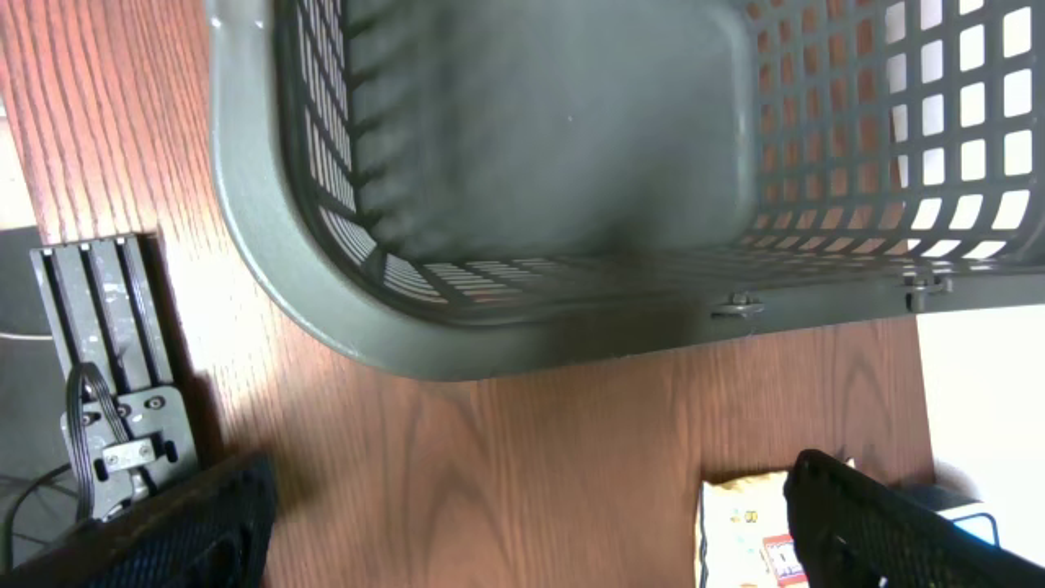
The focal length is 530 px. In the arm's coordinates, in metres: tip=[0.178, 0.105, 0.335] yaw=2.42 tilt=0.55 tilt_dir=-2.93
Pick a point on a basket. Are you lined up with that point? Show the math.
Basket: at (539, 182)
Spot straight below the gripper: (436, 392)
Gap right in the picture ~ 0.126 m
Gap up in the picture ~ 0.117 m
Picture right, in the arm's axes = (cos(yaw), sin(yaw)) = (cos(2.42), sin(2.42)) = (-0.751, 0.661)
Picture up, in the arm's axes = (-sin(yaw), cos(yaw)) = (-0.661, -0.751)
Move = gap right * picture right + gap up * picture up = 0.126 * (-0.751, 0.661) + 0.117 * (-0.661, -0.751) = (-0.172, -0.005) m
New position = tip + move = (0.178, 0.105) + (-0.172, -0.005) = (0.006, 0.100) m
Distance to move = sqrt((-0.172)**2 + (-0.005)**2) = 0.172 m
Lined up (within 0.02 m)? 0.172 >= 0.02, so no
